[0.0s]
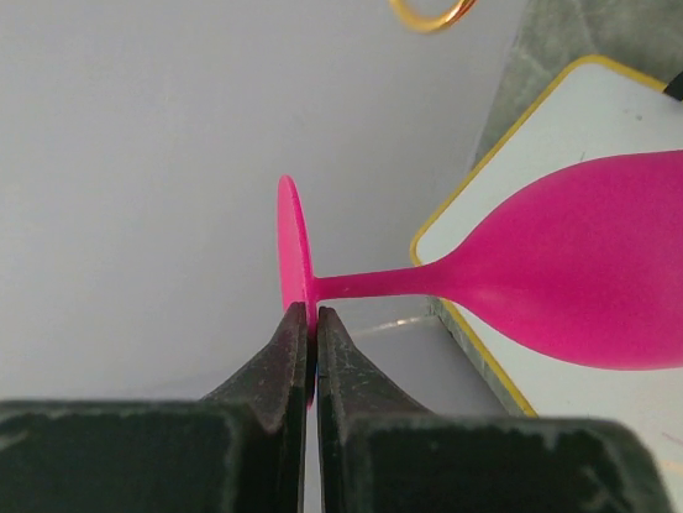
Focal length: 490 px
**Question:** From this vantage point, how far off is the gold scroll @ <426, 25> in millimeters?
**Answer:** approximately 148 millimeters

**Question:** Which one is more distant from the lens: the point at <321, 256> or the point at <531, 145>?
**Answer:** the point at <321, 256>

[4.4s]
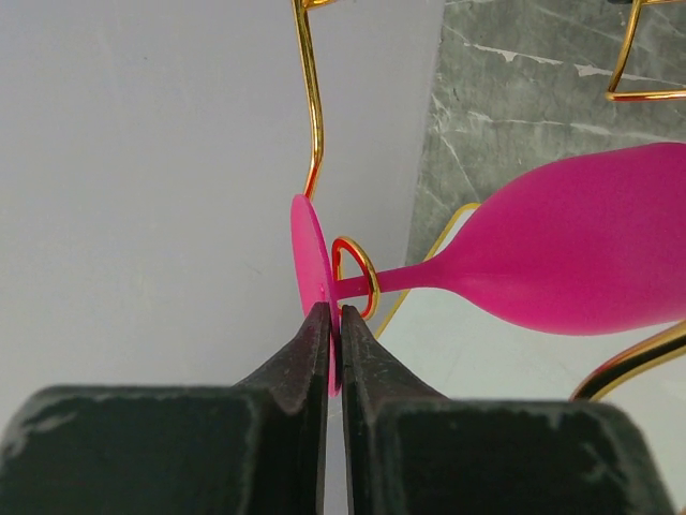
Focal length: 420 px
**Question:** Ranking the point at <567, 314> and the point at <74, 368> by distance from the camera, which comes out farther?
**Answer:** the point at <74, 368>

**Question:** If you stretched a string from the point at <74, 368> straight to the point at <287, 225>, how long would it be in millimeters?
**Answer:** approximately 251 millimeters

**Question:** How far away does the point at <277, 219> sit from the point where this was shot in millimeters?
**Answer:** approximately 440 millimeters

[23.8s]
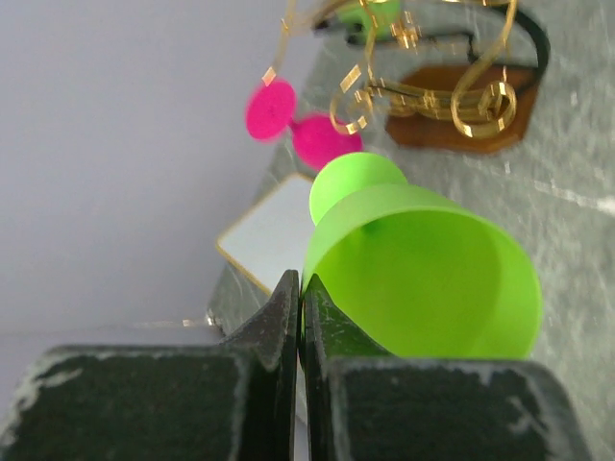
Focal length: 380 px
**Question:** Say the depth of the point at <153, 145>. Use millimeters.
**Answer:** approximately 634 millimeters

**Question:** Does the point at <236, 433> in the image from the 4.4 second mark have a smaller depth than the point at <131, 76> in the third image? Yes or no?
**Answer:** yes

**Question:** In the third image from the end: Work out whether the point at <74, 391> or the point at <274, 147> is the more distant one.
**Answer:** the point at <74, 391>

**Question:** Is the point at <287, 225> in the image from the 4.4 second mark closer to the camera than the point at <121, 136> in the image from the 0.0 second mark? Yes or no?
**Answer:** no

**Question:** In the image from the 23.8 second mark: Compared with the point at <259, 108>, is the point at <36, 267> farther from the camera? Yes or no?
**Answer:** yes

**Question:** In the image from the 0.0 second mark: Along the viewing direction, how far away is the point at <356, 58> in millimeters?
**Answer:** approximately 420 millimeters

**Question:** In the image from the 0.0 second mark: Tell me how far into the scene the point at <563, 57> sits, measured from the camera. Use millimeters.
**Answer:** approximately 420 millimeters

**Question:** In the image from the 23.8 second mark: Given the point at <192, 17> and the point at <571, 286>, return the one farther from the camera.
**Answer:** the point at <192, 17>

